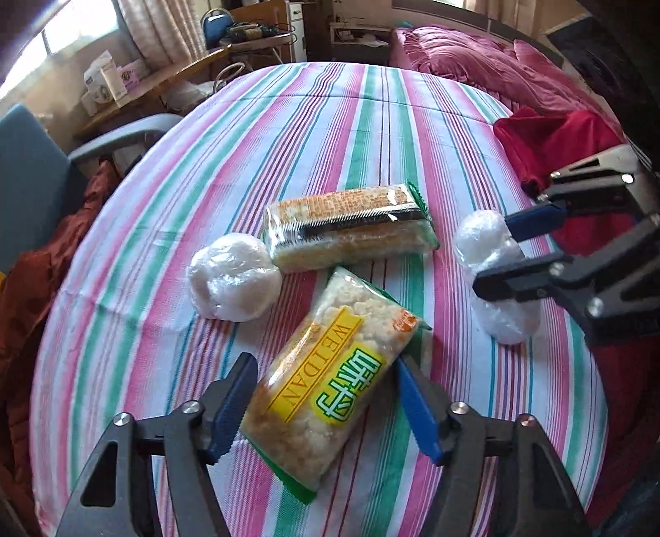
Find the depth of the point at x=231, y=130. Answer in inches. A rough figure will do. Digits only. 10
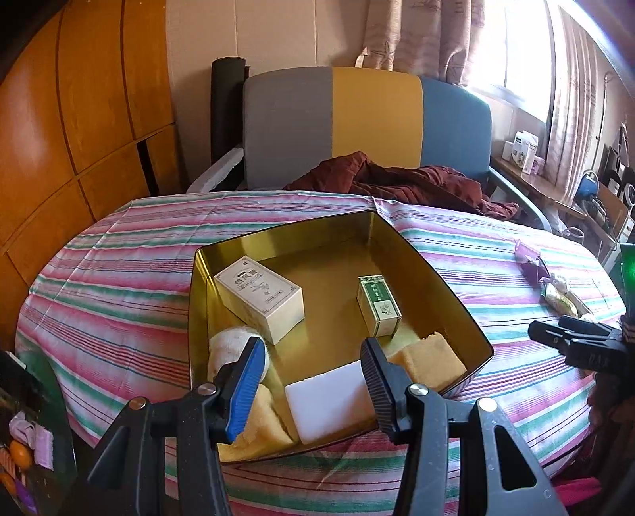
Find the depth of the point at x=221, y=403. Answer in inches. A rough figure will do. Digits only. 3
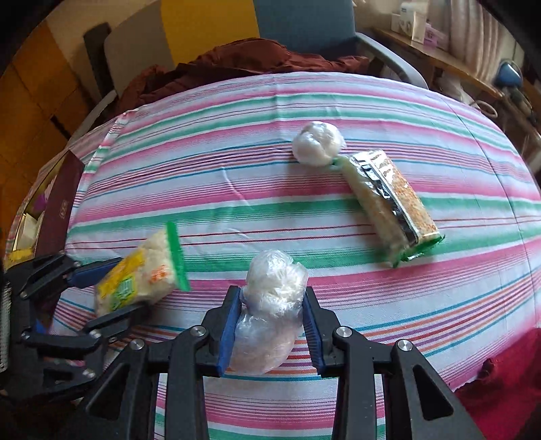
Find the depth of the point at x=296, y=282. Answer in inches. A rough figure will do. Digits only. 4
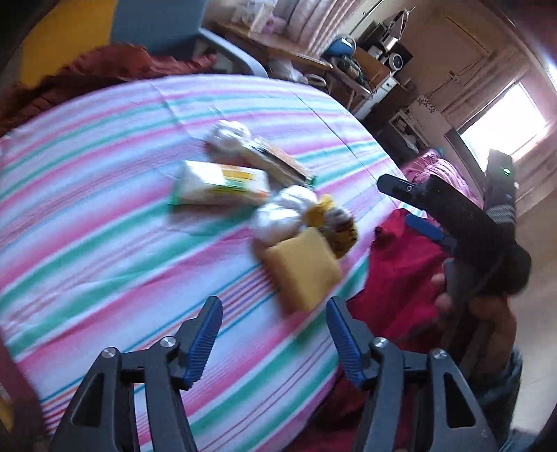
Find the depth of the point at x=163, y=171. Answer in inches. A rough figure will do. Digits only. 8
